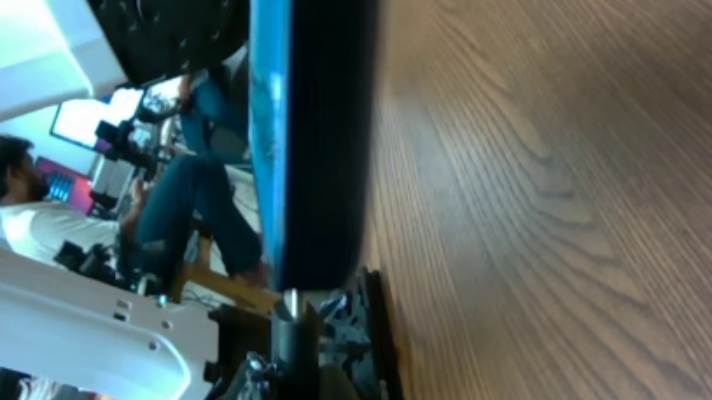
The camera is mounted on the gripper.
The 3D distance between point (455, 149) and point (695, 121) comes to 8.7 inches.
The z-distance from the camera to point (651, 32) is 15.0 inches.
Comparing point (455, 149) with point (700, 74), the nearer to the camera is point (700, 74).
Between point (527, 217) and point (432, 224), the nearer to the camera turns out to be point (527, 217).
